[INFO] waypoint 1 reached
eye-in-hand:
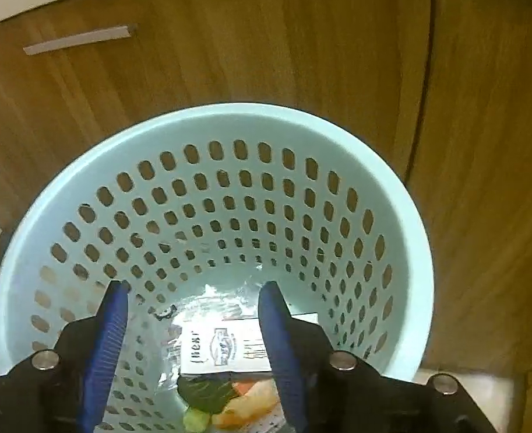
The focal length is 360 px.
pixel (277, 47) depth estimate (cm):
25
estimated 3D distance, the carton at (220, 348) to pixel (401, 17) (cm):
31
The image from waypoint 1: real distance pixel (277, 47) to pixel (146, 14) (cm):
11
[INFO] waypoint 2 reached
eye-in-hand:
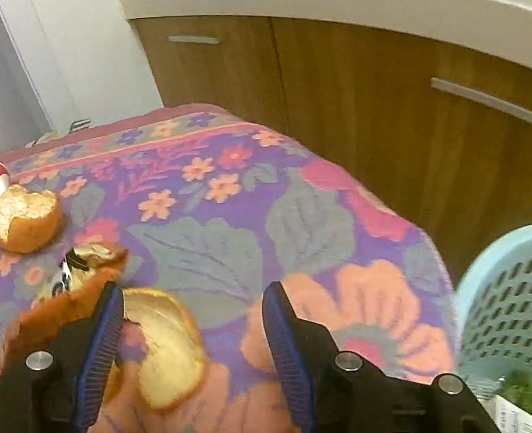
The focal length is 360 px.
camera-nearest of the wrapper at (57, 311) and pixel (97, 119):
wrapper at (57, 311)
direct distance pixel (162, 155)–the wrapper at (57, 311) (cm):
20
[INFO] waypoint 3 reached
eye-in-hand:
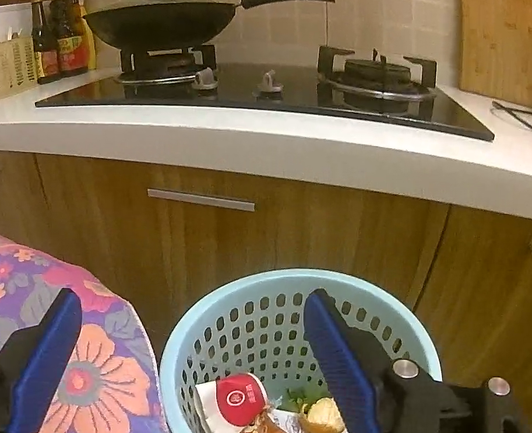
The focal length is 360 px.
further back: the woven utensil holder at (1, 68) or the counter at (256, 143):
woven utensil holder
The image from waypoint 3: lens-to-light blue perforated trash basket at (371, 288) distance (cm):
40
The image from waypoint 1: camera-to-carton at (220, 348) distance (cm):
32
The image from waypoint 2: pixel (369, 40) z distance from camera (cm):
34
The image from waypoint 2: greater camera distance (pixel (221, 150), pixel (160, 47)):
pixel (160, 47)
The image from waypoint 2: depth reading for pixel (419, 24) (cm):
28
